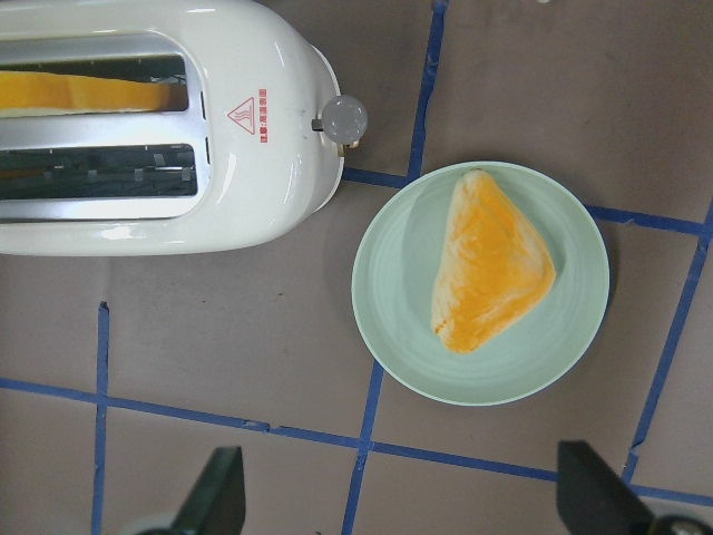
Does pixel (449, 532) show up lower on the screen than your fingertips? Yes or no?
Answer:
yes
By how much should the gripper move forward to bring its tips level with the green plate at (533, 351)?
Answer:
approximately 26.8 centimeters
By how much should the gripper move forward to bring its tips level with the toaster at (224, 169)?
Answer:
approximately 10.9 centimeters
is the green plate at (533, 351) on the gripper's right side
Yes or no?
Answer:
yes
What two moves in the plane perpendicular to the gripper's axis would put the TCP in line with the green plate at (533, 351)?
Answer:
right: 13.3 centimeters and down: 3.7 centimeters
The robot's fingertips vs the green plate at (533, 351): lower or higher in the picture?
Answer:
lower
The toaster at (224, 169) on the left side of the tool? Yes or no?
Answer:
yes
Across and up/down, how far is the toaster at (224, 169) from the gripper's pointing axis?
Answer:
left: 8.0 centimeters and up: 9.8 centimeters
